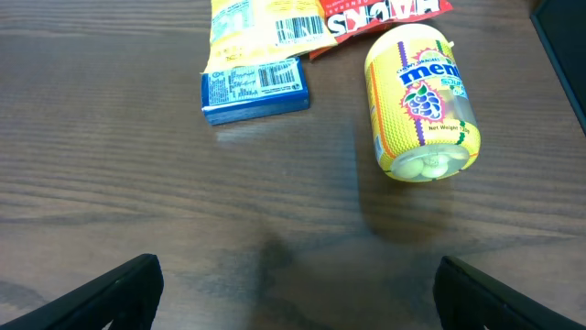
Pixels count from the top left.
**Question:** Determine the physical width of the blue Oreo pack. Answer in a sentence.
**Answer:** I'd estimate 3.9 cm.

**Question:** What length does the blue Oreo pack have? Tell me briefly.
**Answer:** Probably 7.6 cm.

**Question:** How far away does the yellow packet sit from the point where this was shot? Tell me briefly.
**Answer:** 23.5 cm, roughly.

